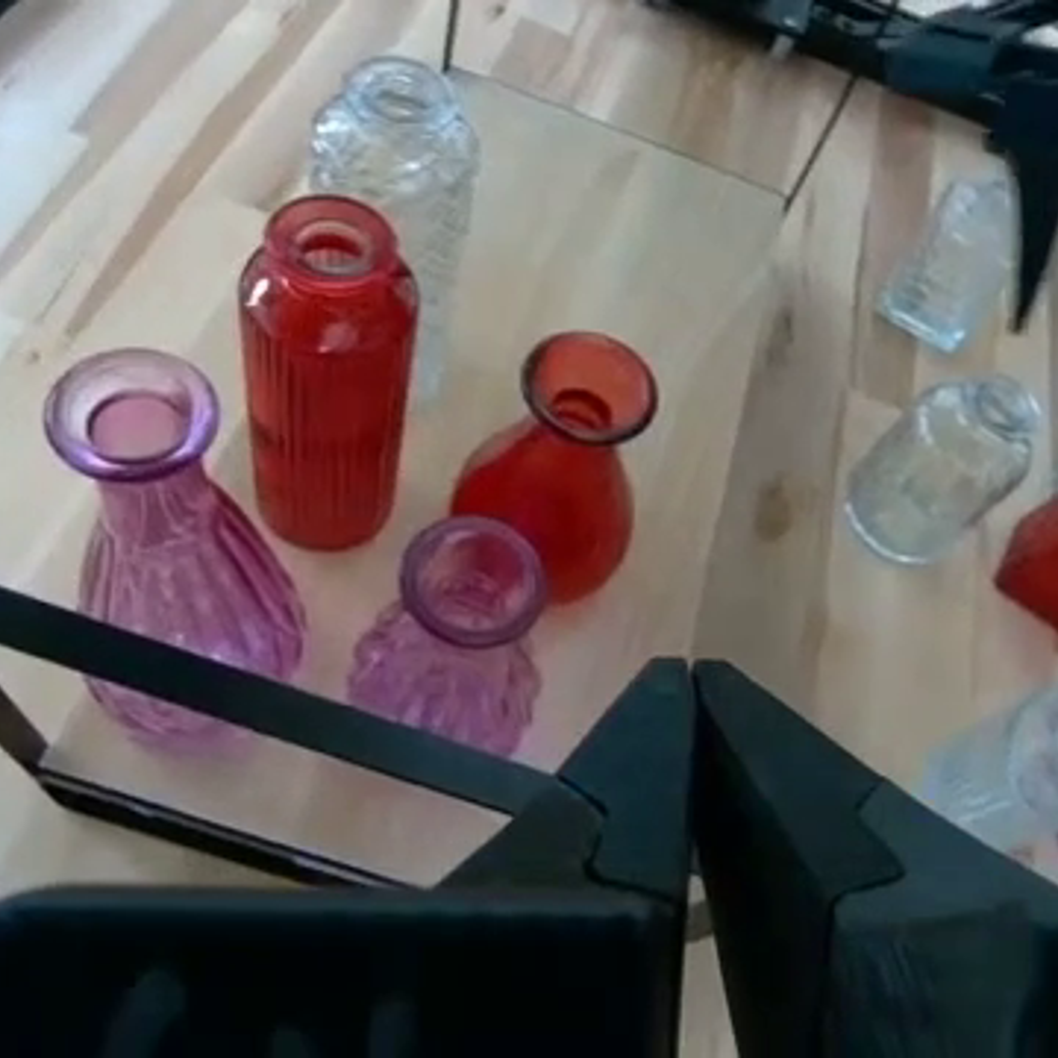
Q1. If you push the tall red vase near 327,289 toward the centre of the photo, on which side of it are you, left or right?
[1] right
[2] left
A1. 2

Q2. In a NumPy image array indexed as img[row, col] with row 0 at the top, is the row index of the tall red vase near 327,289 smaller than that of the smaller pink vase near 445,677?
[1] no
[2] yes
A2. 2

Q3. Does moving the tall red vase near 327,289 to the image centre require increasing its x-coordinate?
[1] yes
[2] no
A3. 1

